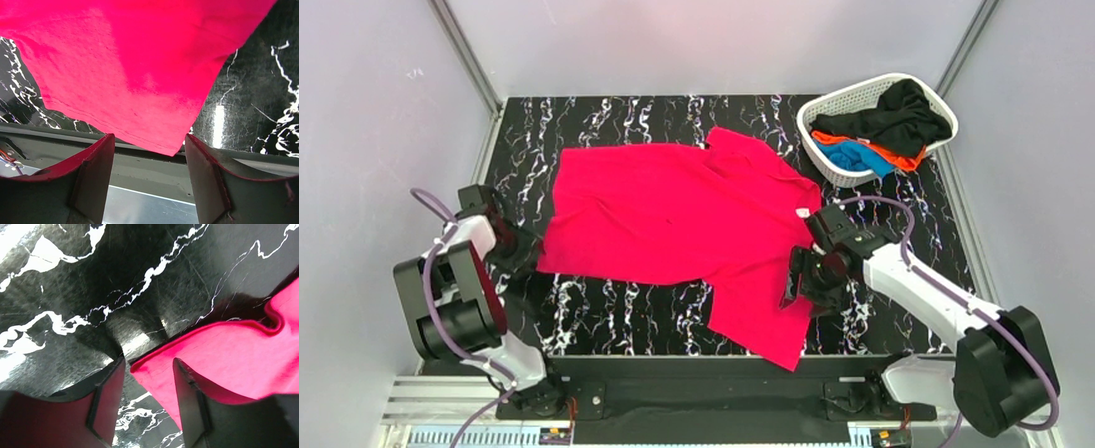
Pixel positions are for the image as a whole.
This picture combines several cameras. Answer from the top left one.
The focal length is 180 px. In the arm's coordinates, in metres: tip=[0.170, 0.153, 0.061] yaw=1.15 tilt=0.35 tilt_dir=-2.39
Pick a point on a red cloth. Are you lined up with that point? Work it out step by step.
Red cloth: at (130, 56)
Spot straight below the gripper: (165, 100)
Error right in the image ≈ -0.034 m
Error up in the image ≈ 0.043 m
Image right, in the arm's axes = (cos(yaw), sin(yaw)) = (cos(1.15), sin(1.15)) = (0.408, 0.913)
Image up, in the arm's axes = (-sin(yaw), cos(yaw)) = (-0.913, 0.408)
Move = error right × image right + error up × image up = -0.034 × (0.408, 0.913) + 0.043 × (-0.913, 0.408) = (-0.053, -0.013) m
Target = tip + move = (0.170, 0.153) + (-0.053, -0.013) = (0.117, 0.140) m
Length of the move = √((-0.053)² + (-0.013)²) = 0.055 m
Lined up (within 0.02 m)? 0.055 ≥ 0.02, so no
